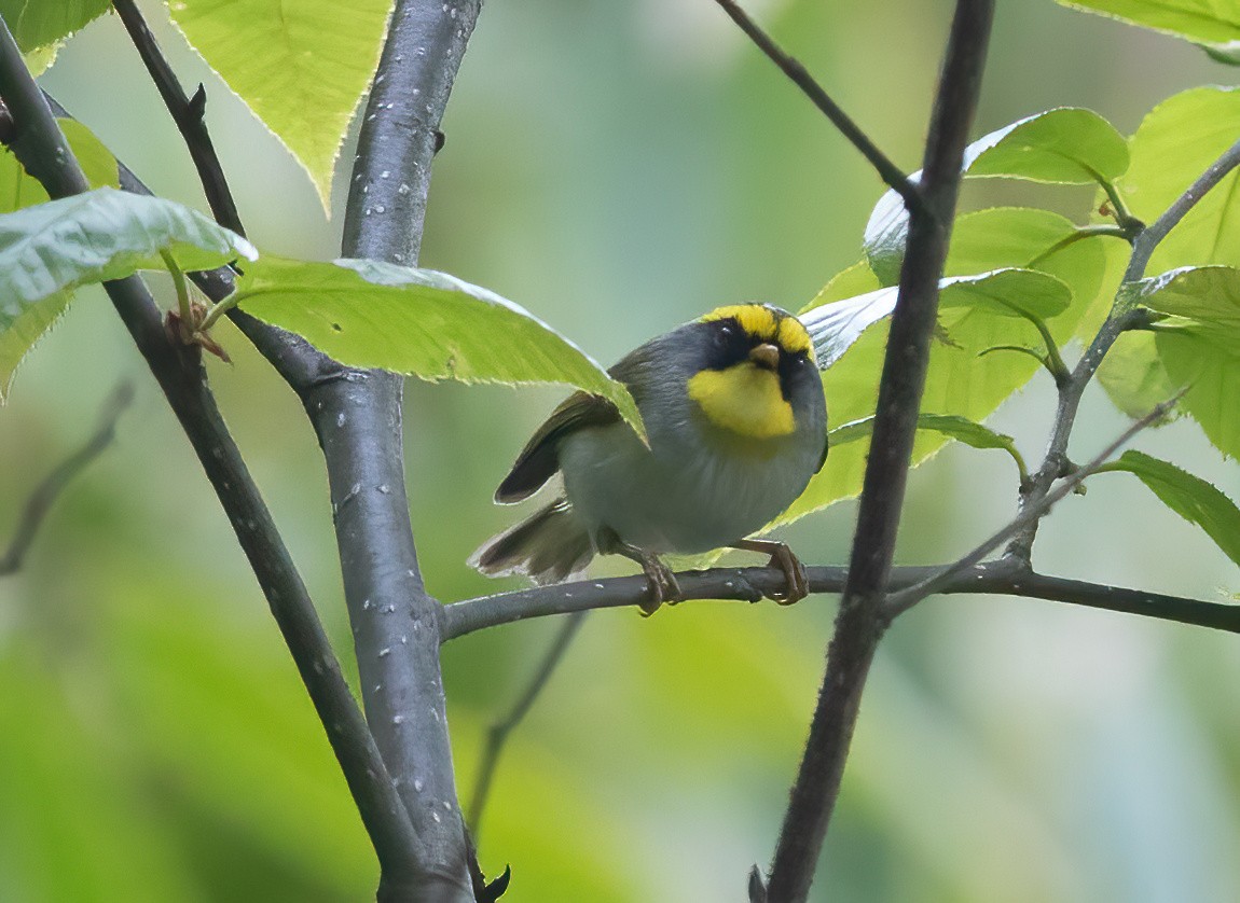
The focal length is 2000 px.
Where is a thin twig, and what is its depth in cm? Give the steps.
Location: (1022, 519)
Opposite edges: (887, 619), (1181, 396)
Apparent size = sqrt((1181 - 887)^2 + (619 - 396)^2) = 369 px
True size: about 8.5 cm
Distance from the camera = focal length * true size / apparent size = 2000 * 8.5 / 369 = 46.1 cm
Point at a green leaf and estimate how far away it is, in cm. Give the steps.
Location: (419, 323)
Opposite edges: (240, 279), (631, 398)
Apparent size = sqrt((631 - 240)^2 + (398 - 279)^2) = 409 px
True size: about 8.5 cm
Distance from the camera = focal length * true size / apparent size = 2000 * 8.5 / 409 = 41.6 cm
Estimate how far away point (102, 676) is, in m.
0.576
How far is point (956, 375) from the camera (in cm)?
56.0
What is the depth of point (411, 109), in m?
0.601
